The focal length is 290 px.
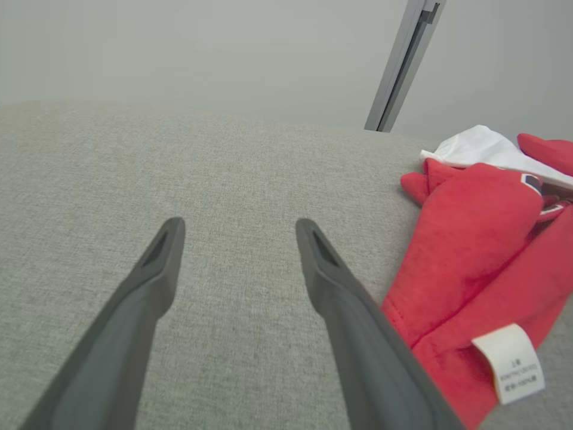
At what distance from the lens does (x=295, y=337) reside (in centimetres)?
15.8

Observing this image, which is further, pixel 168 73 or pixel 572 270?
pixel 168 73

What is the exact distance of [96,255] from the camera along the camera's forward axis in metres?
0.173

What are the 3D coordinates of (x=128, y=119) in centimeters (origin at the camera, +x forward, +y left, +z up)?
(32.7, 18.8, 11.4)

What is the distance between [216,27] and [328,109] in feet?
0.974

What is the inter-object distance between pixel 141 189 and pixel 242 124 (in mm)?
169

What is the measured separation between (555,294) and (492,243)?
43 mm

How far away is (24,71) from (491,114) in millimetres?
1138

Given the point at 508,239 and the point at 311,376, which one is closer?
the point at 311,376

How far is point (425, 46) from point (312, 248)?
68.2 cm

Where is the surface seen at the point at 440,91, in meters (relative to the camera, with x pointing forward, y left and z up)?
(0.663, -0.335, 0.270)

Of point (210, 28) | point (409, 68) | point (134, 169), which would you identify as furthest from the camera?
point (409, 68)

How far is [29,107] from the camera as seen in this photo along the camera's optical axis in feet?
1.097

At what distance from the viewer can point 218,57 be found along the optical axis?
60.8cm

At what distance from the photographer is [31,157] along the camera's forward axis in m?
0.243

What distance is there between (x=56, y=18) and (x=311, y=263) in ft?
2.732

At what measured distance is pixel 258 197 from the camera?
0.790 feet

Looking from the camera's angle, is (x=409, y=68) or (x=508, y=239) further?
(x=409, y=68)

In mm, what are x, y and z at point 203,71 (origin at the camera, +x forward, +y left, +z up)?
(629, 183, 322)

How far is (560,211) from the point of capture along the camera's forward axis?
0.747ft

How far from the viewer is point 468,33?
1.938ft

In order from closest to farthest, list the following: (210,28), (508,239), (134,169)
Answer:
(508,239), (134,169), (210,28)

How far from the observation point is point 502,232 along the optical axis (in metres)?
0.188
